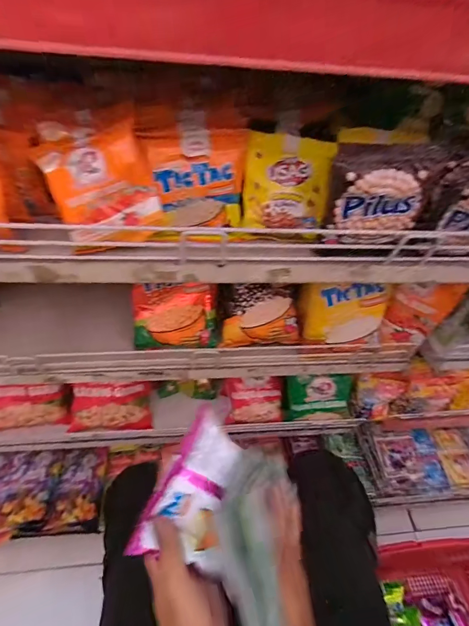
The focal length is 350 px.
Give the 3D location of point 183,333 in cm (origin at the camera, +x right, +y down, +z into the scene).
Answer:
(-7.2, 2.9, 49.1)

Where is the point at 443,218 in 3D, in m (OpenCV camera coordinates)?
(0.203, -0.091, 0.339)

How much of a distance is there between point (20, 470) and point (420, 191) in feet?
3.001

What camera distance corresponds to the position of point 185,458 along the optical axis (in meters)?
0.315

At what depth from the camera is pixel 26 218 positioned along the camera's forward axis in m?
0.345

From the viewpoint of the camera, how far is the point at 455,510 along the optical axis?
1086mm

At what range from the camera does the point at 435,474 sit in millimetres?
865

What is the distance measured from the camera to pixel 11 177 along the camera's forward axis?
0.327m

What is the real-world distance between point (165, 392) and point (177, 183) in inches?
18.71

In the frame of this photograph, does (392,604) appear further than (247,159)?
Yes

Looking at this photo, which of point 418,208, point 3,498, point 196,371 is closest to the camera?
point 418,208

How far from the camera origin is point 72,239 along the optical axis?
329mm

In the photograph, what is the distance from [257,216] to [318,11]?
165 millimetres

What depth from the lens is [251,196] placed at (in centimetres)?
35.9

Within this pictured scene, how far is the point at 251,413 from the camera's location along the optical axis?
686 mm

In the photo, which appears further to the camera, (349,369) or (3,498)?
(3,498)

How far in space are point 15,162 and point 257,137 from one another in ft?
0.749

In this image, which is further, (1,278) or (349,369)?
(349,369)

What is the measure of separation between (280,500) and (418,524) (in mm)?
1058

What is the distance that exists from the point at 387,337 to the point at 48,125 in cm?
50.1

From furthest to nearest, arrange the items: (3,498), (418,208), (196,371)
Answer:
(3,498), (196,371), (418,208)

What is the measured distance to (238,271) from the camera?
359 millimetres

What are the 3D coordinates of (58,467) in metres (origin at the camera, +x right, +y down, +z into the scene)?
(-0.406, 0.357, 0.804)
